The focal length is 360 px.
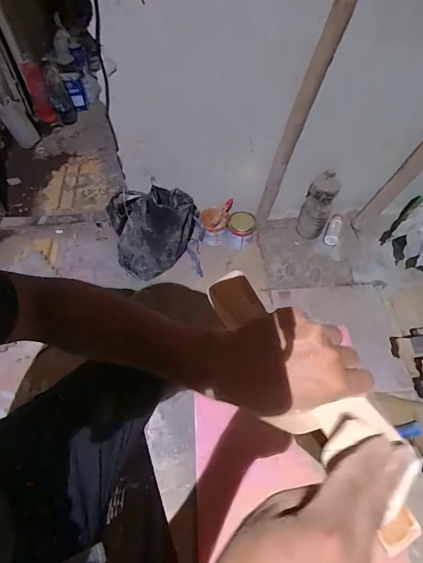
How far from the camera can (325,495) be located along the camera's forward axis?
0.246 m

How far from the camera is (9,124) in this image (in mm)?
1640

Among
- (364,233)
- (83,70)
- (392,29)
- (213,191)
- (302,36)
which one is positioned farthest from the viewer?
(83,70)

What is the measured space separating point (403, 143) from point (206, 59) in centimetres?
74.4

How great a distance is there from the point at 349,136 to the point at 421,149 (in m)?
0.248

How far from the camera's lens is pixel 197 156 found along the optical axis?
1.214 m

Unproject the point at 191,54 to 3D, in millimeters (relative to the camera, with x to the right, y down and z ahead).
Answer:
(-50, -578, 908)

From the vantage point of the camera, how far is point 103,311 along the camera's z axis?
0.383 metres

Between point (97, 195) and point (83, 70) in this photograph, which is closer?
point (97, 195)

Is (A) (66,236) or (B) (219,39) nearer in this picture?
(B) (219,39)

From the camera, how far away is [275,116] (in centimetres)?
109.1

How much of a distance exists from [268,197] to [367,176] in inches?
14.98

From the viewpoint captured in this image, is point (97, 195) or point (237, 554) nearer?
point (237, 554)

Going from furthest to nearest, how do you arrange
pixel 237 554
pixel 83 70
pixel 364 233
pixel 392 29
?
pixel 83 70, pixel 364 233, pixel 392 29, pixel 237 554

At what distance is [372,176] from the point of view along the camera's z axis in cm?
134.3

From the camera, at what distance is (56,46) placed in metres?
1.886

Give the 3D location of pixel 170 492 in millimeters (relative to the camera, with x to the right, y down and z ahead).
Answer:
(-71, 368, 638)

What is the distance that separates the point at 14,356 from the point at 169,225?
2.171ft

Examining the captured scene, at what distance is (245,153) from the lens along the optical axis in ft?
3.944

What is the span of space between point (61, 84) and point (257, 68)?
3.589ft

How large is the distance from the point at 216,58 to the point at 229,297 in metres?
0.769

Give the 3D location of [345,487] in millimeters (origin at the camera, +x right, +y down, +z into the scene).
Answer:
(91, 140, 249)

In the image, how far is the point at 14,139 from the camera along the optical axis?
1674mm
